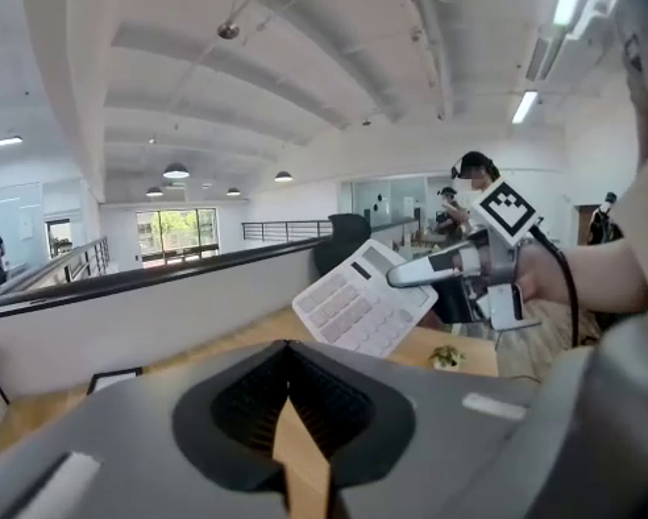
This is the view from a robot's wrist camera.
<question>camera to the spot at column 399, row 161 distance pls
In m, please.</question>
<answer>4.858 meters</answer>
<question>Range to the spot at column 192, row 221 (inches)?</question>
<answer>209.8 inches</answer>
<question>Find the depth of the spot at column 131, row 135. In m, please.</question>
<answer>2.765 meters</answer>
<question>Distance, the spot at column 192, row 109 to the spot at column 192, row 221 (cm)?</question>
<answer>342.0 centimeters</answer>
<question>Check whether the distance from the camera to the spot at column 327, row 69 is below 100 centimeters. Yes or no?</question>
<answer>No</answer>
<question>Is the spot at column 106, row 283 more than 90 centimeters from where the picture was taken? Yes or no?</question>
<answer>No</answer>
